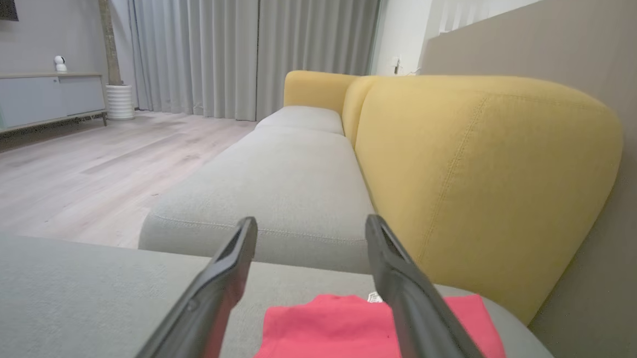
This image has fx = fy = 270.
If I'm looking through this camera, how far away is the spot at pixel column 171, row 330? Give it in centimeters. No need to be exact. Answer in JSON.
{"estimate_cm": 6}
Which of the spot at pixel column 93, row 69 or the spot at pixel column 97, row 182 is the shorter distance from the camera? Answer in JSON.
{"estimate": "spot at pixel column 97, row 182"}
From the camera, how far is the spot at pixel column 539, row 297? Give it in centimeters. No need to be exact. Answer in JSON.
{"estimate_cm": 52}
